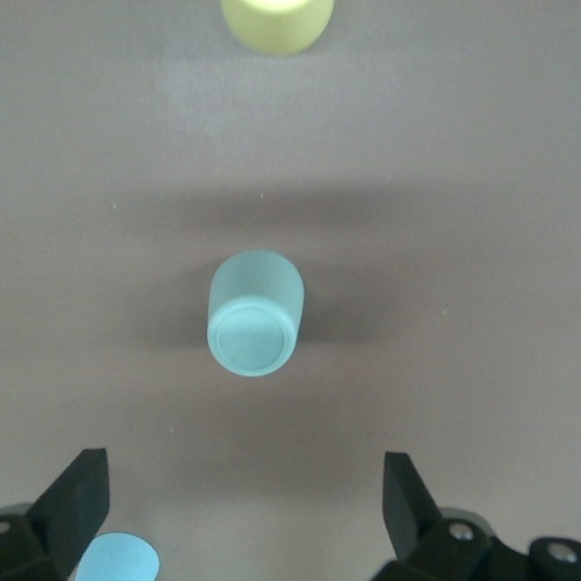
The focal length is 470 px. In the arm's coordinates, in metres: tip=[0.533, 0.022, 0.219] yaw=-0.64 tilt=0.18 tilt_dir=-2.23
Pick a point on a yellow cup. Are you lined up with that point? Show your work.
Yellow cup: pixel (274, 27)
Where the gripper would land: (262, 325)
Error right in the picture ~ 0.010 m
Error up in the picture ~ 0.171 m
Picture right, in the arm's axes = (cos(yaw), sin(yaw)) = (cos(-0.64), sin(-0.64)) = (0.802, -0.597)
Picture up, in the arm's axes = (-sin(yaw), cos(yaw)) = (0.597, 0.802)
Move = error right * picture right + error up * picture up = 0.010 * (0.802, -0.597) + 0.171 * (0.597, 0.802) = (0.110, 0.131) m
Target = tip + move = (0.533, 0.022) + (0.110, 0.131) = (0.643, 0.153) m
Length of the move = sqrt(0.110**2 + 0.131**2) = 0.171 m
Lined up (within 0.02 m)? 0.171 >= 0.02, so no
